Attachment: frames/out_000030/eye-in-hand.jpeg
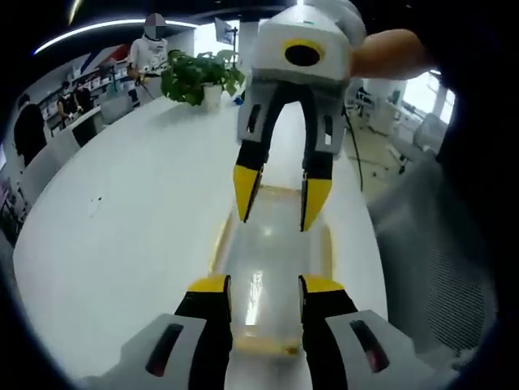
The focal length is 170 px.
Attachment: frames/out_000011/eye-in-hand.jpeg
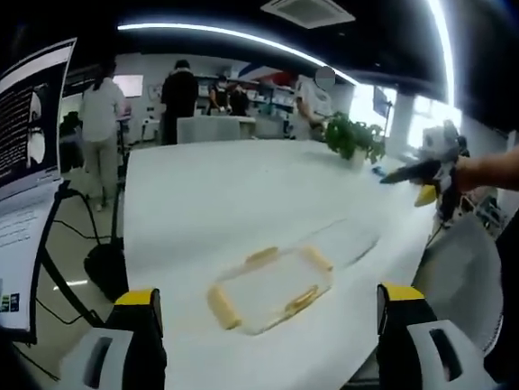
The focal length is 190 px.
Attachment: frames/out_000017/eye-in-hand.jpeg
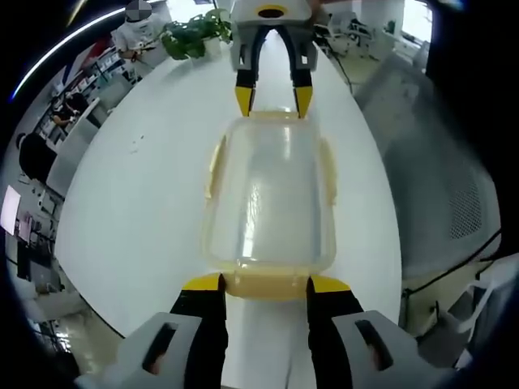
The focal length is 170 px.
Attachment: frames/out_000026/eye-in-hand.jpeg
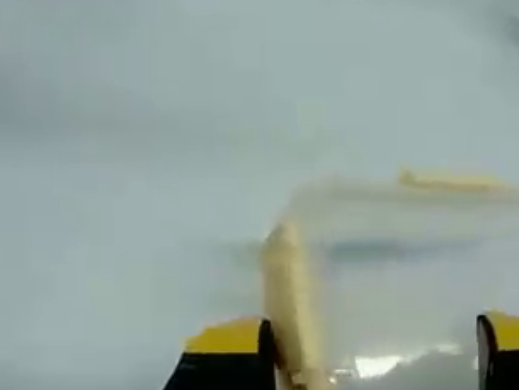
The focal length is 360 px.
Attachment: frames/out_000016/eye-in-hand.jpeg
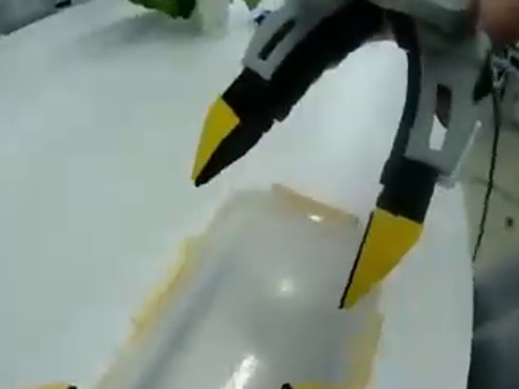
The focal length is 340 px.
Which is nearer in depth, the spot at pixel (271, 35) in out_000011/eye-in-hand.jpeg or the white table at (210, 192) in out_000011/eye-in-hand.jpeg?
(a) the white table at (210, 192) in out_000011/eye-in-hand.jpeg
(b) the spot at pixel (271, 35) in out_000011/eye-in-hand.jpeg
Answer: a
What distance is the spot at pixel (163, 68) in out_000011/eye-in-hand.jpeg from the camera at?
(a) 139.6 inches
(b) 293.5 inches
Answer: a
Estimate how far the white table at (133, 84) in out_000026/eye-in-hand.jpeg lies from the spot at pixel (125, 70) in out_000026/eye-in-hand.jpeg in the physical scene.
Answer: 0.7 inches
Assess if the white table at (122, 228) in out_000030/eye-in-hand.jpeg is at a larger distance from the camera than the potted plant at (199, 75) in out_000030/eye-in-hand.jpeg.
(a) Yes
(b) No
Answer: b
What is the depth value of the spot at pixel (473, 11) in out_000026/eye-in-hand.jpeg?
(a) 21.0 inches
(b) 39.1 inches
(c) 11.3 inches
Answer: a
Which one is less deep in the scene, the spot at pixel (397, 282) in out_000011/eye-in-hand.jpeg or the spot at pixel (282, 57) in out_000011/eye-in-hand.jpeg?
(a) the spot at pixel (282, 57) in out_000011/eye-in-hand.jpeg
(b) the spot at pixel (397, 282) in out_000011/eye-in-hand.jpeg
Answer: b
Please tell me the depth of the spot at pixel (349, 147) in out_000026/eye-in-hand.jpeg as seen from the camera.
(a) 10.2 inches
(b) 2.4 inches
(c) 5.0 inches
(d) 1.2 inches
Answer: a
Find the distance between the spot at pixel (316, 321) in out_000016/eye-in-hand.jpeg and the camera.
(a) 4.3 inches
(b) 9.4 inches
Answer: b
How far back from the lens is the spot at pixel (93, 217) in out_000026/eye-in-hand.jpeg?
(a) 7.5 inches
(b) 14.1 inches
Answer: a
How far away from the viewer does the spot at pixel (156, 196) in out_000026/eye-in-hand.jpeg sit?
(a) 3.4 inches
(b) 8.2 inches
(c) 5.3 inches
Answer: b
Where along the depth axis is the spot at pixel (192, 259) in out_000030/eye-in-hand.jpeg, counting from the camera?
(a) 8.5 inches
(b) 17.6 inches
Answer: a
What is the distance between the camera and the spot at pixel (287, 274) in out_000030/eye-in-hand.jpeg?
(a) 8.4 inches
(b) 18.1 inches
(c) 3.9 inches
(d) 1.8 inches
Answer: a
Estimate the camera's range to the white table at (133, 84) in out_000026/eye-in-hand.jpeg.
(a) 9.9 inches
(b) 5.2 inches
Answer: a
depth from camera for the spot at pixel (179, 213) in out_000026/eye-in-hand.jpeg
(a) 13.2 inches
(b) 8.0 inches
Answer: b
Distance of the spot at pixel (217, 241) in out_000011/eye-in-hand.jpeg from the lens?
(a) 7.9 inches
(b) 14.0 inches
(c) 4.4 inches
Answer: b
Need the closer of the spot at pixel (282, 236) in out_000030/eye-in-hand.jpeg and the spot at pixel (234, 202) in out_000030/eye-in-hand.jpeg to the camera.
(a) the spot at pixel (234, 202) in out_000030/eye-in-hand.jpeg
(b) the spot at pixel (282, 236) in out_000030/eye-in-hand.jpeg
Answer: b
